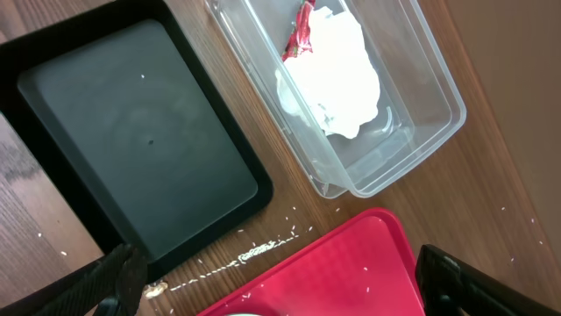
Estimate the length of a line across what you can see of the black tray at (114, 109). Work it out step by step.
Physical size ≈ 27.8 cm
Edges: (62, 22), (198, 250)
Size in pixels = √((198 − 62)² + (250 − 22)²) = 265 px
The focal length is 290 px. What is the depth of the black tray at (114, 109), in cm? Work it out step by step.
Distance from the camera = focal length × physical size / size in pixels = 290 × 27.8 / 265 = 30.4 cm
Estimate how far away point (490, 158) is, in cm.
49.4
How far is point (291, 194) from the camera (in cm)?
38.4
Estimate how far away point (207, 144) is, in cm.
35.0
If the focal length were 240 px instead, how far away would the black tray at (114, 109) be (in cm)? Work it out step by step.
Distance from the camera = focal length × physical size / size in pixels = 240 × 27.8 / 265 = 25.2 cm
